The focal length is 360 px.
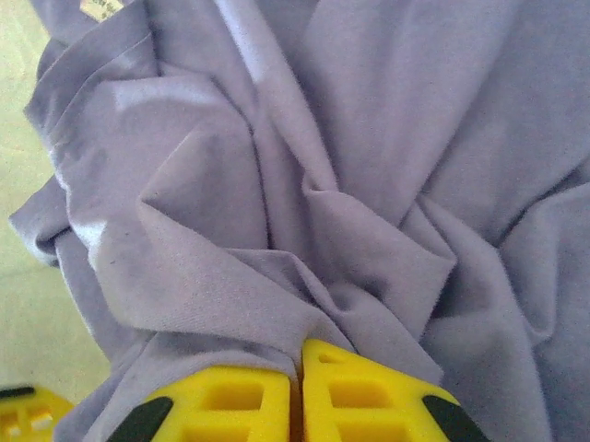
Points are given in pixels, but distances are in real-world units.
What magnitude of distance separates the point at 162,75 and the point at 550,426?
0.657 feet

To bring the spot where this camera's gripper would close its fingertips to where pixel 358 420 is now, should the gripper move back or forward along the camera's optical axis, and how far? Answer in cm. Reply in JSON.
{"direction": "back", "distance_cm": 3.5}

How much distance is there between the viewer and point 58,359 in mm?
229

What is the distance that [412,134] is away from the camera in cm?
12.6

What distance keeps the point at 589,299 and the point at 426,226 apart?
0.05 m

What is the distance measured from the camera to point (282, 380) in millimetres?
69

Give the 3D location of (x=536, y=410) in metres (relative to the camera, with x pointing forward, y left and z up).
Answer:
(0.098, -0.067, -0.052)

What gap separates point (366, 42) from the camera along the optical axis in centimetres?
13.6

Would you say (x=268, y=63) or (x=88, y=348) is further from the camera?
(x=88, y=348)

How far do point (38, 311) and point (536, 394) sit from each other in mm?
273

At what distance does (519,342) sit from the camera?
0.331 ft

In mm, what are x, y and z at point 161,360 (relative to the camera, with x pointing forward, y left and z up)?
(79, 28, -30)

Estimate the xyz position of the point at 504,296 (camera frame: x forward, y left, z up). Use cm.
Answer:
(10.5, -6.3, -2.2)

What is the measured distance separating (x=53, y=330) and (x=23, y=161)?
11.9 centimetres

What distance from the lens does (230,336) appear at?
0.252 ft

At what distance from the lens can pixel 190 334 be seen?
0.08 meters

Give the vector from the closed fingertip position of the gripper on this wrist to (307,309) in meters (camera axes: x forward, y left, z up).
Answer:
(-0.008, -0.002, 0.014)

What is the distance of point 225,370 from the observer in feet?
0.24

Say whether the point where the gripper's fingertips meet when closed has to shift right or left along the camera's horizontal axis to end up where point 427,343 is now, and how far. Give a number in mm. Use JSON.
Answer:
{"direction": "right", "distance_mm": 42}

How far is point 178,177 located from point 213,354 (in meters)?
0.08

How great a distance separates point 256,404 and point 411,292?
0.06 m

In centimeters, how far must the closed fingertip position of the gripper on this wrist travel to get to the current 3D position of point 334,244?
4.5

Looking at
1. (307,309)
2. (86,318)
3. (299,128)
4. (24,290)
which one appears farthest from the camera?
(24,290)

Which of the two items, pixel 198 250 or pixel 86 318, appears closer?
pixel 198 250

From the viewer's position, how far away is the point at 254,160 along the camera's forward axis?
14.8 centimetres

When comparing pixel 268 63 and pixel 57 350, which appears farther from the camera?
pixel 57 350

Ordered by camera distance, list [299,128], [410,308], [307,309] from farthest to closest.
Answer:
[299,128] → [410,308] → [307,309]
